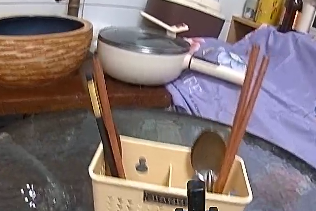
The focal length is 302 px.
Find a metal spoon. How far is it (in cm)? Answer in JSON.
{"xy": [207, 153], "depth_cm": 29.5}
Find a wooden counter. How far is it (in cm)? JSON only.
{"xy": [26, 104], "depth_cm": 64.3}
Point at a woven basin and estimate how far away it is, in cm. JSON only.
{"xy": [29, 48], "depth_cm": 61.5}
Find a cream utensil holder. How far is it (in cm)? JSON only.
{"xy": [145, 202], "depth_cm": 25.2}
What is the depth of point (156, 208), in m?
0.26
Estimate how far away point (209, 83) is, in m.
0.89
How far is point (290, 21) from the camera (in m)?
1.10
